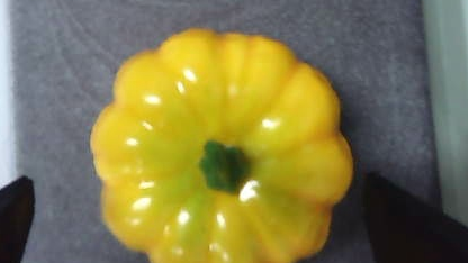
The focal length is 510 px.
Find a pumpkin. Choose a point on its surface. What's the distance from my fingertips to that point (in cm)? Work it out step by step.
Where the fingertips would meet: at (203, 192), depth: about 12.3 cm
Pumpkin: at (223, 162), depth: about 13.7 cm
Ahead = object depth - fingertip depth = 13.7 - 12.3 = 1.4 cm
Right of the fingertips: about 0.6 cm
Down from the fingertips: about -0.5 cm
Distance = sqrt(ahead^2 + right^2 + down^2) = sqrt(1.4^2 + 0.6^2 + (-0.5)^2) = 1.6 cm
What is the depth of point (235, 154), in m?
0.14
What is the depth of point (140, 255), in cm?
18.9
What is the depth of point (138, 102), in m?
0.14
